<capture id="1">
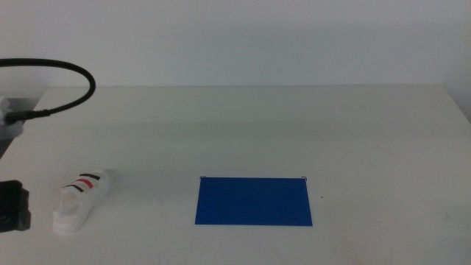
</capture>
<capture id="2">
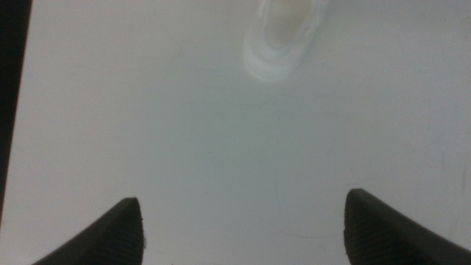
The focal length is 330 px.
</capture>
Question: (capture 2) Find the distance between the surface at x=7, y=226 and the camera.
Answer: 27.0 centimetres

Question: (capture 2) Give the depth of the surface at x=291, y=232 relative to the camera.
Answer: 26.7 centimetres

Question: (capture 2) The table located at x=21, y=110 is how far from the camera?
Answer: 27.3 centimetres

